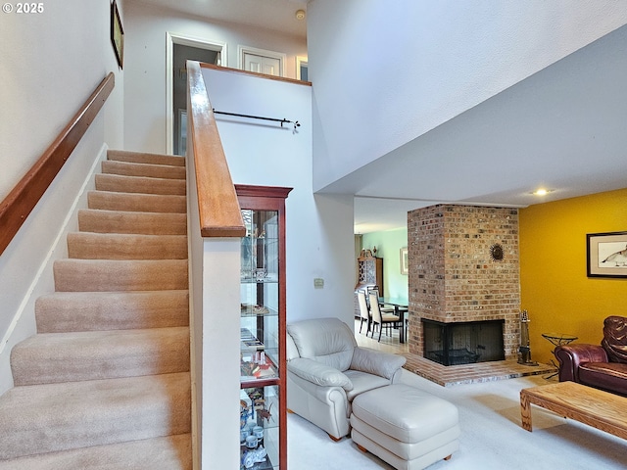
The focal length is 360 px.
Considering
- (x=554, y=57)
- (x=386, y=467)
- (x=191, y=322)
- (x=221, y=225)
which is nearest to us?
(x=221, y=225)

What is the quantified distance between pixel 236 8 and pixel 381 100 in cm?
362

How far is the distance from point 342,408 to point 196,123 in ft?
8.07

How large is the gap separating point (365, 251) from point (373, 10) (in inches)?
284

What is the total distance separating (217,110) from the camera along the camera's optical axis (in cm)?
356

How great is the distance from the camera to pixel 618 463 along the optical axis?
2.61 m

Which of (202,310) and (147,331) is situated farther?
(147,331)

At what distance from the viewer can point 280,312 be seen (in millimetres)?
2438

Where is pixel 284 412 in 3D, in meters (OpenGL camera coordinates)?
(-0.19, -1.15, -2.33)

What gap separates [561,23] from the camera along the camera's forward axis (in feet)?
4.16

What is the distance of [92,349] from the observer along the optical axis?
1520 millimetres

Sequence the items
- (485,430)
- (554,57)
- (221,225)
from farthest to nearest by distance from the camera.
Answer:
(485,430) > (554,57) > (221,225)

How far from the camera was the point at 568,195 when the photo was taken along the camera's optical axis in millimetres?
4367

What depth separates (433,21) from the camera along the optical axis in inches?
75.9

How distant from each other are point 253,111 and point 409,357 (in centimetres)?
392

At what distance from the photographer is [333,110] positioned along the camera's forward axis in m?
3.35

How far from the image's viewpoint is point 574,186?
12.5ft

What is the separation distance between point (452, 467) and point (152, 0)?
6057mm

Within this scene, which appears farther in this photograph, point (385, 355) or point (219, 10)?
point (219, 10)

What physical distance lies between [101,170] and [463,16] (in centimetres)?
286

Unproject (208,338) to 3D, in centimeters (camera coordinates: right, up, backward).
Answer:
(-30, -30, -104)

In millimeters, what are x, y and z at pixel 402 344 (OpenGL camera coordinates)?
(1561, -1923, -6332)

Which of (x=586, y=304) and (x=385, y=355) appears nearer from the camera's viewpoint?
(x=385, y=355)
